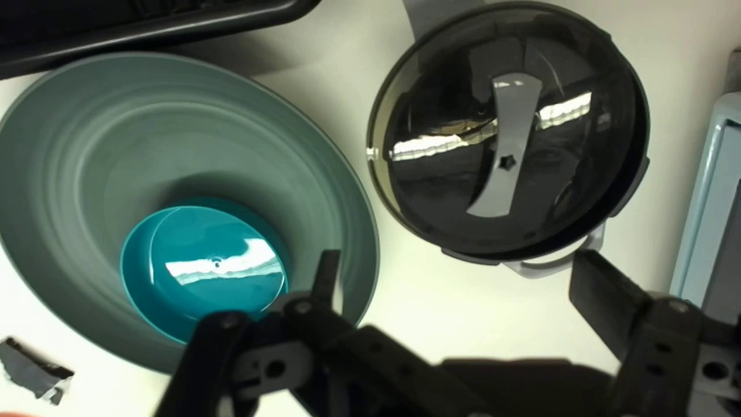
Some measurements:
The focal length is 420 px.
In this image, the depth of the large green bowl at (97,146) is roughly 277 mm.
